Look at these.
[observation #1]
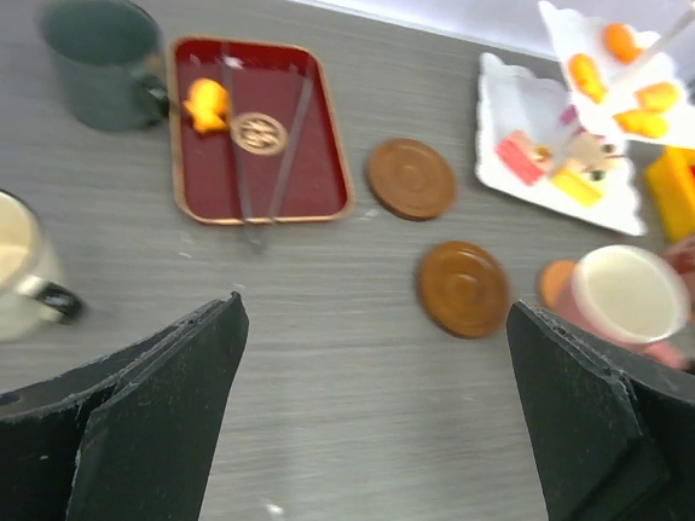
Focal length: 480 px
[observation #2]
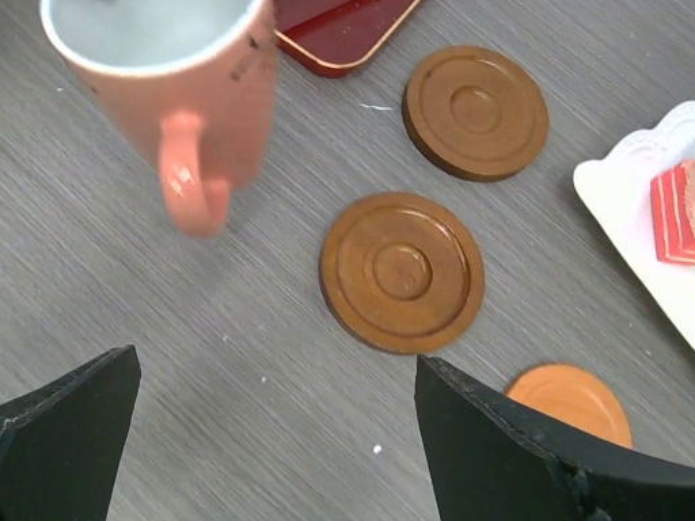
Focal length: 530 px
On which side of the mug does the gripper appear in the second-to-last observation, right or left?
Right.

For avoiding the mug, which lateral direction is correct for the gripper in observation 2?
Right.

